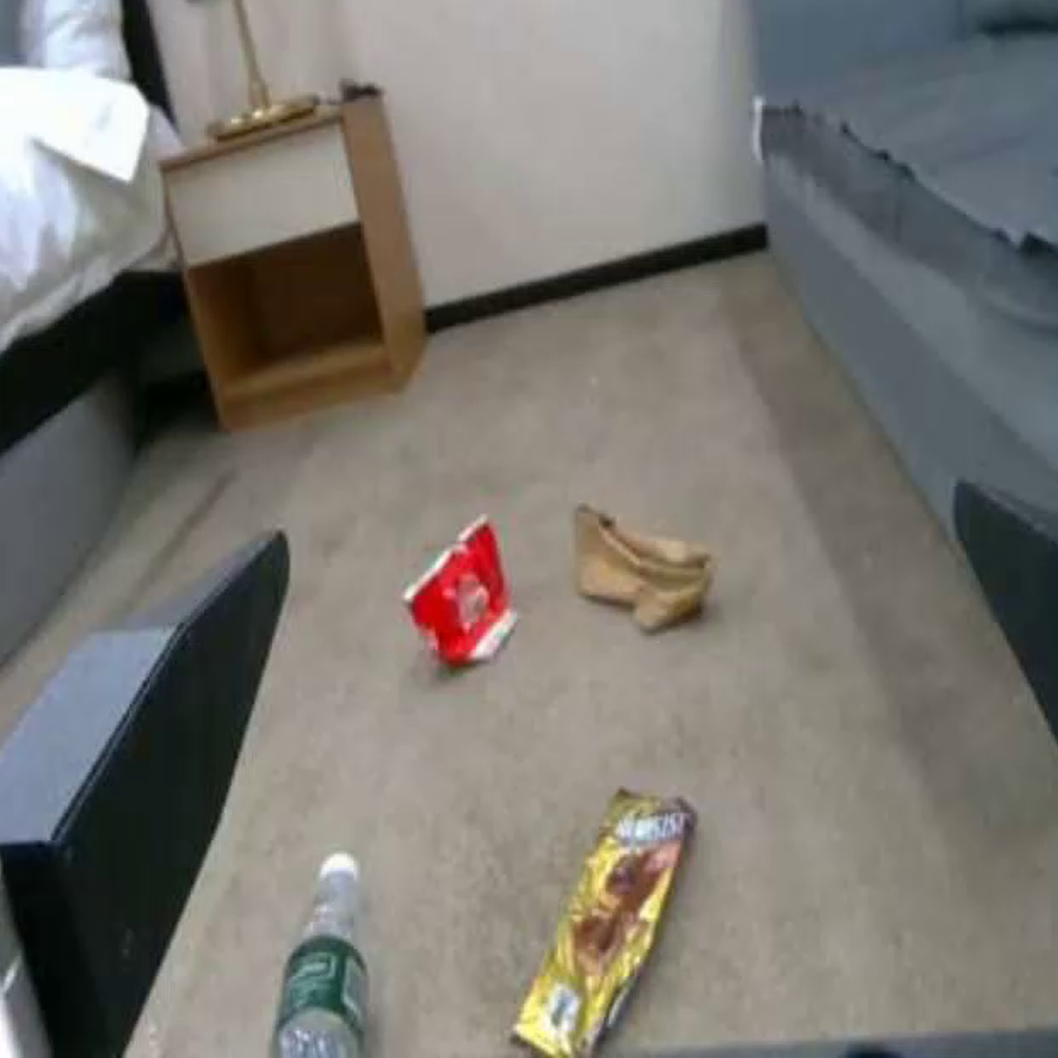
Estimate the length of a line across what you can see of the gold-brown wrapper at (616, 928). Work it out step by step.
Physical size ≈ 6.8 cm
Endpoints: (567, 907), (653, 945)
Apparent size = √((653 - 567)² + (945 - 907)²) = 94 px
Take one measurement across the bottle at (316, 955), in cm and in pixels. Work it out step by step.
Physical size ≈ 4.9 cm
Endpoints: (290, 954), (363, 958)
Apparent size = √((363 - 290)² + (958 - 954)²) = 73 px
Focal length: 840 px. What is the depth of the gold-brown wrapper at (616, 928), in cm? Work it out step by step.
Depth = focal length × physical size / apparent size = 840 × 6.8 / 94 = 60.8 cm
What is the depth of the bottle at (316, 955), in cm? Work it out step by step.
Depth = focal length × physical size / apparent size = 840 × 4.9 / 73 = 56.4 cm
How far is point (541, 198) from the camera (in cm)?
193.7
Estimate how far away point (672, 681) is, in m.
0.809
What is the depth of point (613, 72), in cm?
185.8
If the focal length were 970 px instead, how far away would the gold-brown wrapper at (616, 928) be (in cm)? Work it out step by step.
Depth = focal length × physical size / apparent size = 970 × 6.8 / 94 = 70.2 cm
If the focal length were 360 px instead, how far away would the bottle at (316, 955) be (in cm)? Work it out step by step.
Depth = focal length × physical size / apparent size = 360 × 4.9 / 73 = 24.2 cm
